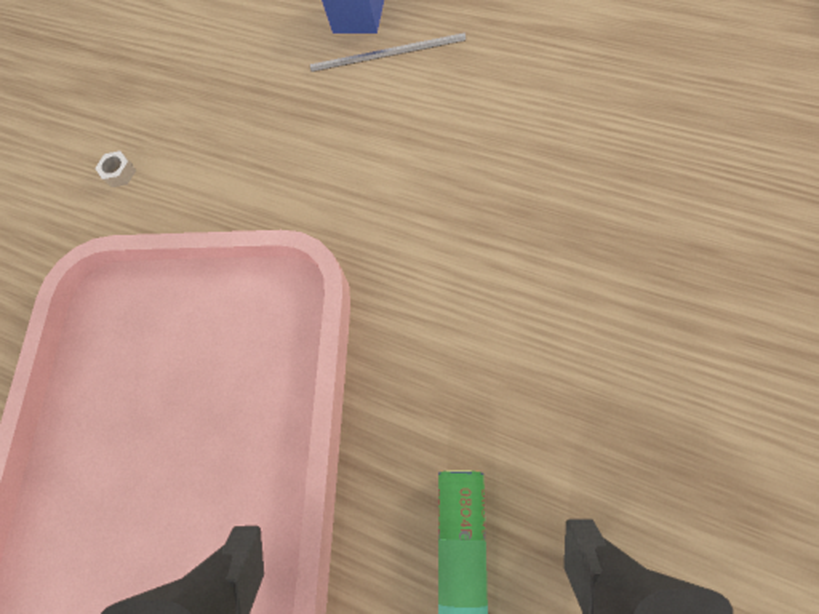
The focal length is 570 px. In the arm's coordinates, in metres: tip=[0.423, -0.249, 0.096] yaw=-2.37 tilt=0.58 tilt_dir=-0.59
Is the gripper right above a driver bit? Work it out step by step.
Driver bit: at (387, 51)
Going straight down, the gripper lands at: (418, 546)
Gap right in the picture ≈ -0.008 m
Gap up in the picture ≈ 0.199 m
Picture right, in the arm's axes = (cos(yaw), sin(yaw)) = (cos(-2.37), sin(-2.37)) = (-0.717, -0.697)
Picture up, in the arm's axes = (-sin(yaw), cos(yaw)) = (0.697, -0.717)
Move = gap right * picture right + gap up * picture up = -0.008 * (-0.717, -0.697) + 0.199 * (0.697, -0.717) = (0.144, -0.137) m
New position = tip + move = (0.423, -0.249) + (0.144, -0.137) = (0.567, -0.386) m
Length of the move = sqrt(0.144^2 + (-0.137)^2) = 0.199 m
Lined up (within 0.02 m)? 0.199 >= 0.02, so no
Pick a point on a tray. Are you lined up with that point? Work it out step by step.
Tray: at (175, 419)
Going straight down, the gripper lands at: (418, 546)
Gap right in the picture ≈ -0.085 m
Gap up in the picture ≈ 0.043 m
Picture right, in the arm's axes = (cos(yaw), sin(yaw)) = (cos(-2.37), sin(-2.37)) = (-0.717, -0.697)
Picture up, in the arm's axes = (-sin(yaw), cos(yaw)) = (0.697, -0.717)
Move = gap right * picture right + gap up * picture up = -0.085 * (-0.717, -0.697) + 0.043 * (0.697, -0.717) = (0.091, 0.028) m
New position = tip + move = (0.423, -0.249) + (0.091, 0.028) = (0.514, -0.221) m
Length of the move = sqrt(0.091^2 + 0.028^2) = 0.095 m
Lined up (within 0.02 m)? 0.095 >= 0.02, so no
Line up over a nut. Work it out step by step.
Nut: at (111, 165)
Going straight down, the gripper lands at: (418, 546)
Gap right in the picture ≈ -0.131 m
Gap up in the picture ≈ 0.155 m
Picture right, in the arm's axes = (cos(yaw), sin(yaw)) = (cos(-2.37), sin(-2.37)) = (-0.717, -0.697)
Picture up, in the arm's axes = (-sin(yaw), cos(yaw)) = (0.697, -0.717)
Move = gap right * picture right + gap up * picture up = -0.131 * (-0.717, -0.697) + 0.155 * (0.697, -0.717) = (0.202, -0.020) m
New position = tip + move = (0.423, -0.249) + (0.202, -0.020) = (0.625, -0.269) m
Length of the move = sqrt(0.202^2 + (-0.020)^2) = 0.203 m
Lined up already (within 0.02 m)? 0.203 >= 0.02, so no
